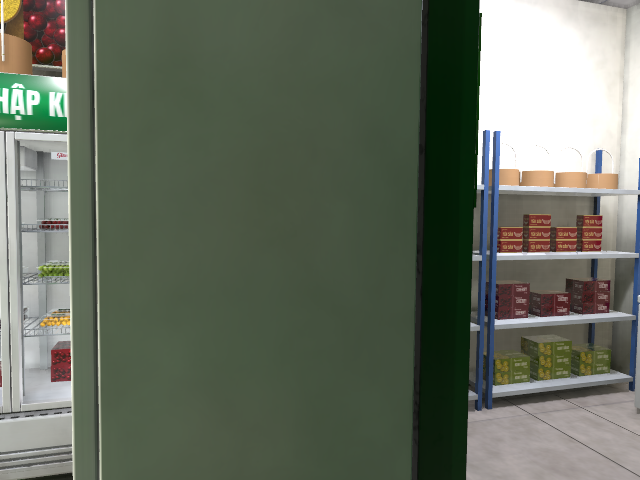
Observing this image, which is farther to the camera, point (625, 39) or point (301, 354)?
point (625, 39)

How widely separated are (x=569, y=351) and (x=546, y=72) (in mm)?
2299

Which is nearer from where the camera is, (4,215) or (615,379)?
(4,215)

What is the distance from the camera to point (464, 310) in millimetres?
997

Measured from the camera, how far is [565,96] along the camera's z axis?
3.991 meters

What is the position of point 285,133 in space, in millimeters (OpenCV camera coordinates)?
(-63, -194, 852)

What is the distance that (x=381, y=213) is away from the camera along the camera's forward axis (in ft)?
3.001

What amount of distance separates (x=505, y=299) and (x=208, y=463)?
3.138 meters

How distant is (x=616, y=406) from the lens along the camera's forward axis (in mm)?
3479

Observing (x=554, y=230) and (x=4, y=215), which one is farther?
(x=554, y=230)

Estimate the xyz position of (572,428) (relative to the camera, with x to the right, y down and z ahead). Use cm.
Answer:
(167.4, 125.0, 310.7)

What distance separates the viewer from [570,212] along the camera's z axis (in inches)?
160.29

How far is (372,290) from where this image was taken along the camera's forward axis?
918 mm

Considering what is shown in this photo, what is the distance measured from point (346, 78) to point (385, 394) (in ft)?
2.036

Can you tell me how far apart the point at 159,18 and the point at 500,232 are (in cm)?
325.3

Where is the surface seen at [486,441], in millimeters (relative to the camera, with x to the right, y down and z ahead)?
(1035, 1253, 2913)

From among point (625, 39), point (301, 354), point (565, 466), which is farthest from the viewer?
point (625, 39)

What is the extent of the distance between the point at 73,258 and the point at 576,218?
4.251m

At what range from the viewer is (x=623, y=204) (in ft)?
13.671

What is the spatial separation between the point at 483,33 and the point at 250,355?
12.171ft

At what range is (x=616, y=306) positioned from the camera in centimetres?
423.8

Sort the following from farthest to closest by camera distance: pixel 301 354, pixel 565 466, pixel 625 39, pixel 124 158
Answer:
pixel 625 39, pixel 565 466, pixel 301 354, pixel 124 158

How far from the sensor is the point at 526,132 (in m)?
3.898
